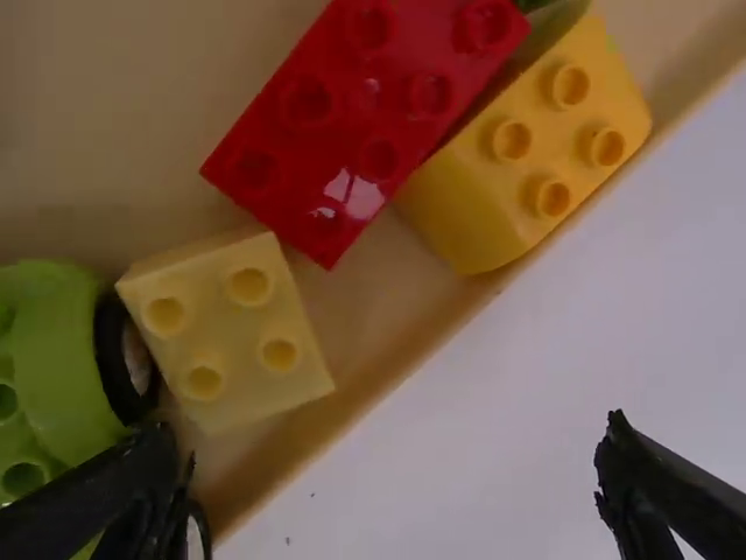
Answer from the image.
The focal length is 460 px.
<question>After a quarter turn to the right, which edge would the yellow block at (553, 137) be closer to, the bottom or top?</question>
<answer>bottom</answer>
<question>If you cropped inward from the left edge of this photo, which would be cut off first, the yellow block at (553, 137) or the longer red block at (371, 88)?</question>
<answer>the longer red block</answer>
